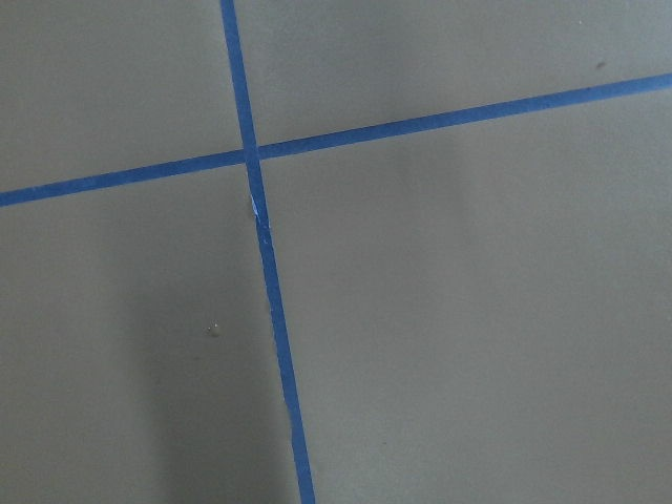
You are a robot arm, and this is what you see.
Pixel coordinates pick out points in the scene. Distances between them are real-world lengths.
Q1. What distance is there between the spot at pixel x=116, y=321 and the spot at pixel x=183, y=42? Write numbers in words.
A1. twenty-one centimetres

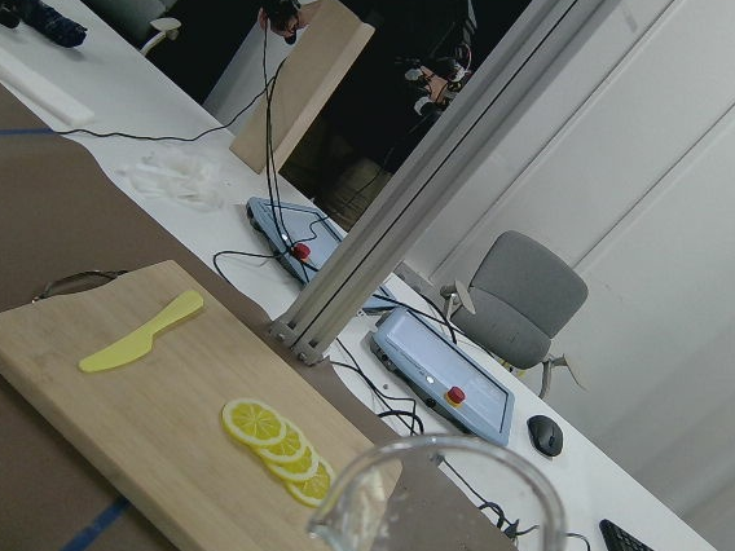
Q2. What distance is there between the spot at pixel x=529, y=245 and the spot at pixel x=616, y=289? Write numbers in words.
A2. sixty centimetres

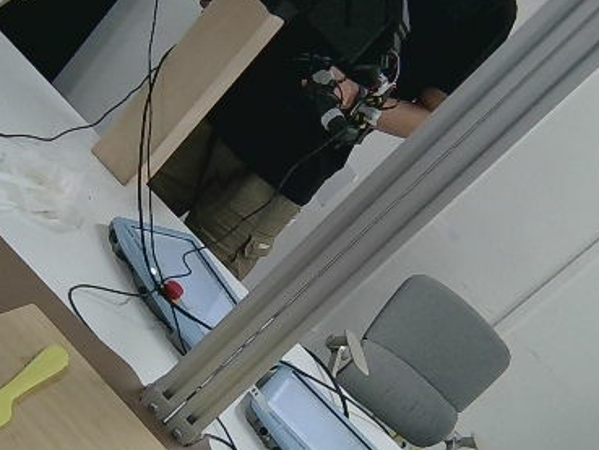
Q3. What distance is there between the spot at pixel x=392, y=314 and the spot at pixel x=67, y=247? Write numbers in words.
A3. one hundred thirty-one centimetres

